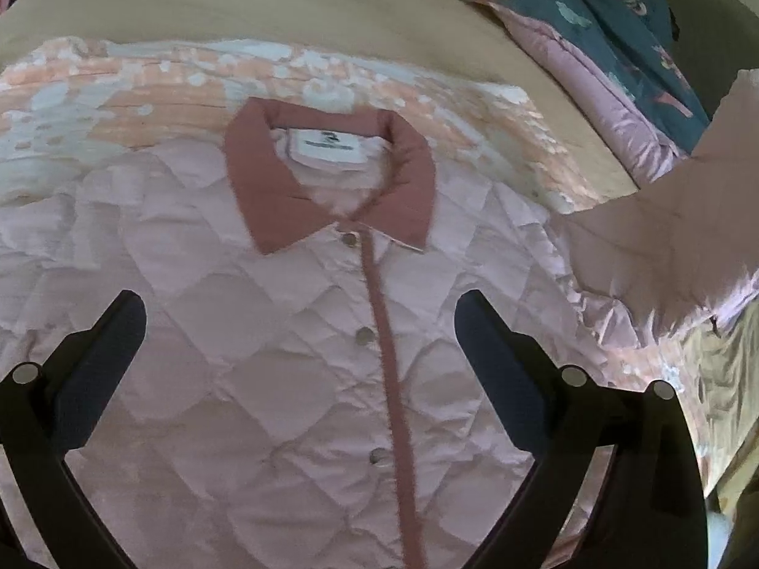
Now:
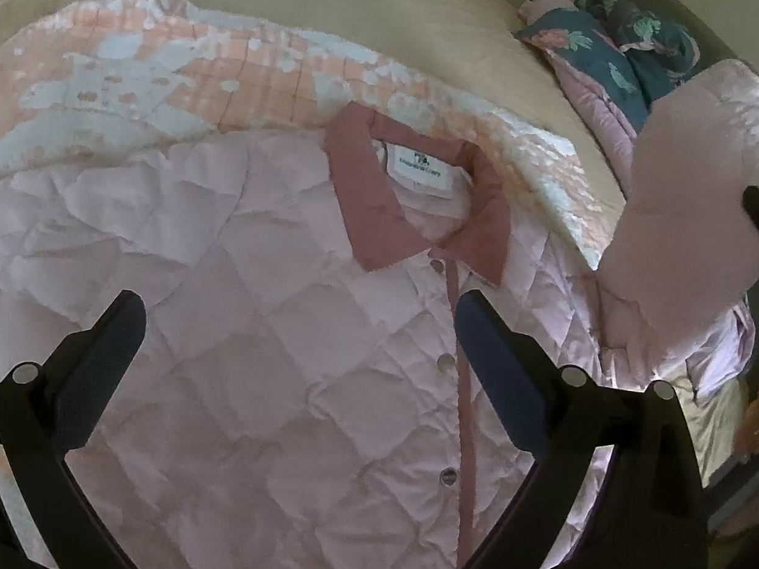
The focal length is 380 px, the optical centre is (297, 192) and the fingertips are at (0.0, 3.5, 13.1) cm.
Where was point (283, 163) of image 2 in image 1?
[181, 168]
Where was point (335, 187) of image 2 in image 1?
[232, 181]
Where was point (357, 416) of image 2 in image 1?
[264, 396]
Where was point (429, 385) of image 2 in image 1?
[344, 360]
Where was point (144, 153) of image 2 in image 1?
[65, 184]
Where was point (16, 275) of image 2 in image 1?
out of view
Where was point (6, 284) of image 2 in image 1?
out of view
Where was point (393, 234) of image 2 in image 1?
[294, 214]
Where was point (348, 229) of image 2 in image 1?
[245, 217]
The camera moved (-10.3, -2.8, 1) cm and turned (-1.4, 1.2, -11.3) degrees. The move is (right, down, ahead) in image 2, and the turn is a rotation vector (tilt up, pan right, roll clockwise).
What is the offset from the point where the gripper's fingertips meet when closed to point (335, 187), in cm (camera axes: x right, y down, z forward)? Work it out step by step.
Match in image 1: (232, 181)
Lens distortion: small
With the camera's turn undone = (232, 181) rotated by (1.4, -1.2, 11.3) degrees = (228, 158)
Parallax in x = 228 - 335 = -107 px
Pixels from centre = 228 - 297 = -69 px
Depth = (focal length × move right - pixels from centre × move ahead) / parallax = (380 × (-10.3) - (-69) × 1) / (-107) = (-3914 - (-69)) / (-107) = -3845 / (-107) = 35.9 cm
Right of the camera = (x - centre x) × depth / focal length = (335 - 297) × 35.9 / 380 = 3.6 cm
Down from the camera = (y - centre y) × depth / focal length = (187 - 192) × 35.9 / 380 = -0.5 cm
Offset = (right, down, depth) - fingertips = (3.6, -0.5, 35.9) - (0.0, 3.5, 13.1) = (3.6, -4.0, 22.8) cm
Would closing now pinch that exact spot? no
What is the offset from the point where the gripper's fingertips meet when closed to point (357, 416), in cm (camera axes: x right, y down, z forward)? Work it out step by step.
Match in image 1: (264, 396)
Lens distortion: too large to triangulate
Estimated depth ≈ 23.8 cm
Right of the camera ≈ 4.3 cm
Down from the camera ≈ 16.3 cm
Offset = (right, down, depth) - fingertips = (4.3, 16.3, 23.8) - (0.0, 3.5, 13.1) = (4.3, 12.8, 10.7) cm
Would closing now pinch that exact spot? no
